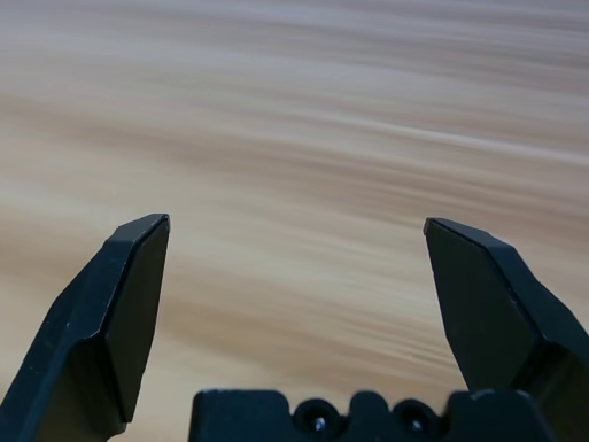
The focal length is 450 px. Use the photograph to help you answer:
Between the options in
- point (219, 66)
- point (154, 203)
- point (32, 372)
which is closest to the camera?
point (32, 372)

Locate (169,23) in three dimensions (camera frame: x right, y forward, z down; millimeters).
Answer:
(-174, 610, -276)

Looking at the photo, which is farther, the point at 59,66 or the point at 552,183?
the point at 59,66

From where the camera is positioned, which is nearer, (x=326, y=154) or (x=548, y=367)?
(x=548, y=367)

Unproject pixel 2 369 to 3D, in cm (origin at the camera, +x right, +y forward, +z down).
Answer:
(-16.4, 24.2, 8.4)

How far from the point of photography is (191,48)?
550 mm

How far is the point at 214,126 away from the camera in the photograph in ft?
1.406

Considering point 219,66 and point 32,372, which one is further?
point 219,66

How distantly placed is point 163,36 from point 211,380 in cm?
48.8

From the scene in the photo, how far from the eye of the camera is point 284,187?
1.202ft

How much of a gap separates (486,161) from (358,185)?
0.114m

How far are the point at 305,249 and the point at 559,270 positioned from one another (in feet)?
0.550

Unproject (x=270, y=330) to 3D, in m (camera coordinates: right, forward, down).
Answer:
(-0.015, 0.273, 0.066)

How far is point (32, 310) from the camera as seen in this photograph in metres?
0.271

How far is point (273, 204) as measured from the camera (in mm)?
352

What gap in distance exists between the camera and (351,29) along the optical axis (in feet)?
1.903

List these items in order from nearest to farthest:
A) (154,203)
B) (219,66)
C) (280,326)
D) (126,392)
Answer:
1. (126,392)
2. (280,326)
3. (154,203)
4. (219,66)

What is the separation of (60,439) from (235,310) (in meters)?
0.217

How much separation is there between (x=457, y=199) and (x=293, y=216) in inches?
5.03

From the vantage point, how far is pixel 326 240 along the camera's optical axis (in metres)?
0.327

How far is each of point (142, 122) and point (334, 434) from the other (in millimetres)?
427

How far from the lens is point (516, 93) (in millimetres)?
467

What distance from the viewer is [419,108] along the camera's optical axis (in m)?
0.448
